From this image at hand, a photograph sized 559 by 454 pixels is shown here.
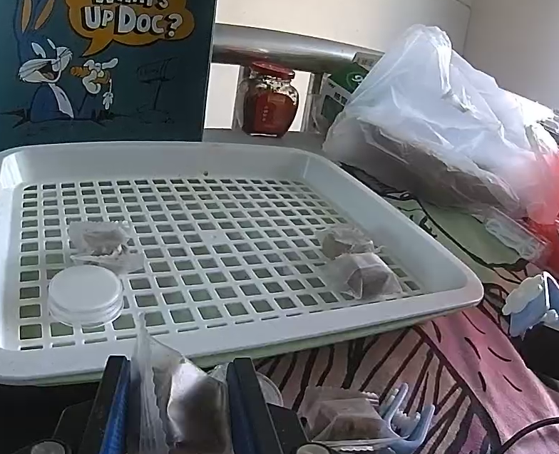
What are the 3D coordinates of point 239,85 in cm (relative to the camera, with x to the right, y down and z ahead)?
(-5.1, -20.3, 60.7)

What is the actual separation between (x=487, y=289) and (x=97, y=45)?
1.474ft

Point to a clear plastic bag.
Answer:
(437, 120)

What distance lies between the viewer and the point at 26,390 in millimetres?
162

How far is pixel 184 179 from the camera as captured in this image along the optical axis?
37.9 cm

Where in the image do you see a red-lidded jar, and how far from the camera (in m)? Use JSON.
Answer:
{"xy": [269, 99], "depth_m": 0.585}

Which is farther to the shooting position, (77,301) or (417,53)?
(417,53)

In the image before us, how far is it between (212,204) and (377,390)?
0.195 metres

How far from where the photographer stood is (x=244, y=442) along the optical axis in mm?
86

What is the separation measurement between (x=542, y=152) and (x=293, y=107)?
0.342m

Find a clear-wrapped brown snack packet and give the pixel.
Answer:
[184, 409]

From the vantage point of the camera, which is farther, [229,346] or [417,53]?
[417,53]

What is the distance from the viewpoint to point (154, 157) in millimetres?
373

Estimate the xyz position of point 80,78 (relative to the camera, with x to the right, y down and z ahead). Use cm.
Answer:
(-20.4, -16.4, 41.4)

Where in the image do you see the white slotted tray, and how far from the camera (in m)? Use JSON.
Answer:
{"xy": [216, 341], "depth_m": 0.175}

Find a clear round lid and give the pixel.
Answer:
(84, 295)

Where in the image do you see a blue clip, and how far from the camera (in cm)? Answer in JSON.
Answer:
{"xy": [405, 423], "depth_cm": 18.2}

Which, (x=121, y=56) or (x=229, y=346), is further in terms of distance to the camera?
(x=121, y=56)

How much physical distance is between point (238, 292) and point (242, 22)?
5.409 feet

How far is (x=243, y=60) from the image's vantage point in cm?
60.5

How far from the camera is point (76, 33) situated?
0.393 m

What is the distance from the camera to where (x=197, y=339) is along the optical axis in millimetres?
173

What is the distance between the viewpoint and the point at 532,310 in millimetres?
147
